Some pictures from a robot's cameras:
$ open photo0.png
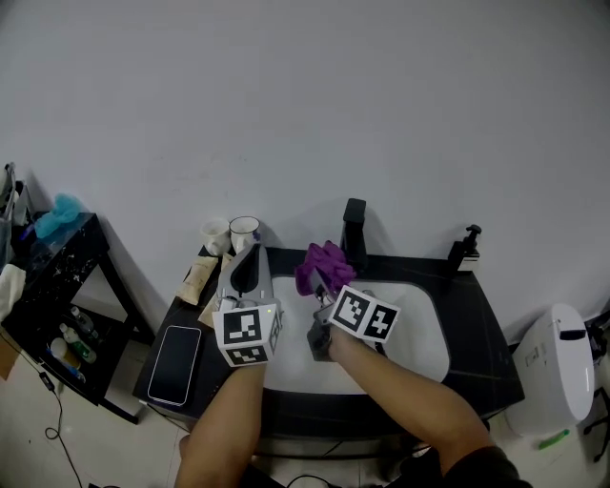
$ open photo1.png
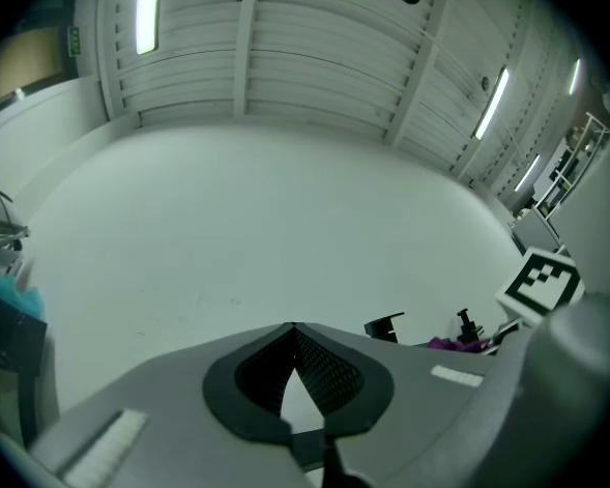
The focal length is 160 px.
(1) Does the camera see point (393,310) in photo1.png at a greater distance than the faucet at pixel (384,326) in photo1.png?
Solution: Yep
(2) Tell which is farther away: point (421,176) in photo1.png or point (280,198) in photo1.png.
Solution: Point (421,176) in photo1.png
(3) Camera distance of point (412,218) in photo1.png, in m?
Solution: ~0.675 m
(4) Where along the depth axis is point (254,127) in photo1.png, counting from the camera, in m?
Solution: ~1.084 m
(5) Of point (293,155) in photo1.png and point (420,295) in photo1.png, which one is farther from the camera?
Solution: Point (293,155) in photo1.png
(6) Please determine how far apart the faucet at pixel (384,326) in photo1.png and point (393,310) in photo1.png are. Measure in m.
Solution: ~0.138 m
